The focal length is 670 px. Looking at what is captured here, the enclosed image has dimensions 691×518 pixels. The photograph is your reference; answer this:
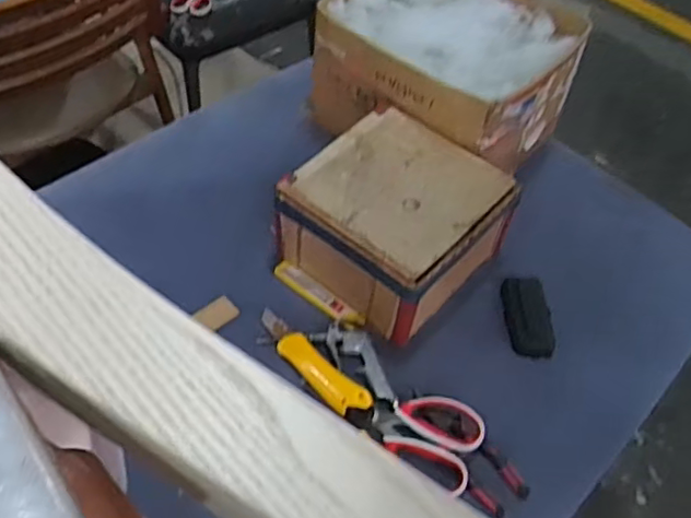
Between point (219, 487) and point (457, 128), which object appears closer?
point (219, 487)

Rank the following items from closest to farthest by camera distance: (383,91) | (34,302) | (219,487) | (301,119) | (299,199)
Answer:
(219,487) → (34,302) → (299,199) → (383,91) → (301,119)

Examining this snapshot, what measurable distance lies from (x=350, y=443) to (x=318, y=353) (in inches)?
22.25

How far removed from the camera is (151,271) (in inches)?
33.51

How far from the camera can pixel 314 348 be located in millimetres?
784

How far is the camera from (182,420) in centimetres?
21.1

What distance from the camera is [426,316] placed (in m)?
0.832

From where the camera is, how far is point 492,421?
0.968 metres

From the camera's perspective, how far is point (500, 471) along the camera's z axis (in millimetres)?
735

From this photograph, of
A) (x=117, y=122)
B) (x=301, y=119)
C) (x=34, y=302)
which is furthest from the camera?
(x=117, y=122)

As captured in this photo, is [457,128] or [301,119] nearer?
[457,128]

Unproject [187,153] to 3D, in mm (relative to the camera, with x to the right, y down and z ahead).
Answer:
(-238, -159, 998)

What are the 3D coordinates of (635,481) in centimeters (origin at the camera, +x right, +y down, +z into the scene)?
(65.8, 50.5, 154.2)

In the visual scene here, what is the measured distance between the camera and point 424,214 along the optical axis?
78.7 cm

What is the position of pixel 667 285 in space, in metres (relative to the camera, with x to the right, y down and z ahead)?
(0.491, 0.041, 1.040)

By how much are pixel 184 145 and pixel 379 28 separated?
0.339m

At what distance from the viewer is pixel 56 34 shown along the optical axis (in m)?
1.266

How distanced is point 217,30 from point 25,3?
711 millimetres

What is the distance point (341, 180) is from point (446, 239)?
0.146 m

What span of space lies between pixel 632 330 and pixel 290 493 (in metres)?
0.953

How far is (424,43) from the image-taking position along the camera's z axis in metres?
0.935

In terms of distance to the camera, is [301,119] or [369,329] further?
[301,119]

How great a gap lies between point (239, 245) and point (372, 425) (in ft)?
0.989
